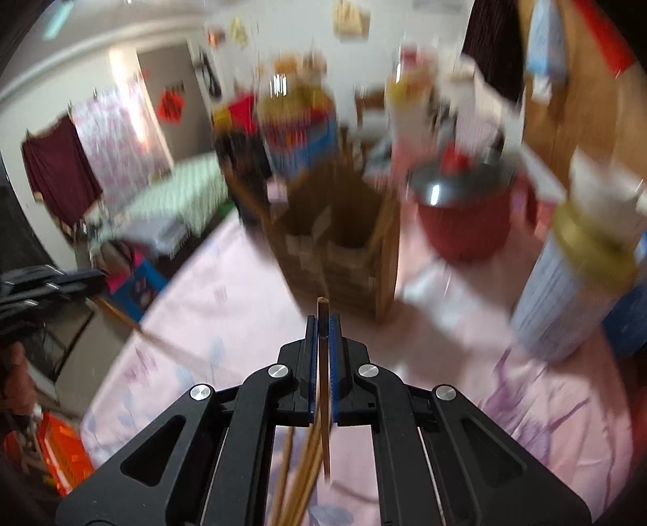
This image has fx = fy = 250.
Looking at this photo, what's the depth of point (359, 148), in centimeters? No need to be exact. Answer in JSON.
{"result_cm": 214}
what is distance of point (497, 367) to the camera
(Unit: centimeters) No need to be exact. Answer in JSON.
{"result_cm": 23}
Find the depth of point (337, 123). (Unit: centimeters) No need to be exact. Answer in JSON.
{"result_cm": 47}
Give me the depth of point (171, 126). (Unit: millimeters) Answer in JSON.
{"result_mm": 2103}
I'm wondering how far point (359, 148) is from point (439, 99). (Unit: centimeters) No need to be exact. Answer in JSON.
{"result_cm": 195}
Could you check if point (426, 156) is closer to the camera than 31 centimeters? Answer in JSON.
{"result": false}
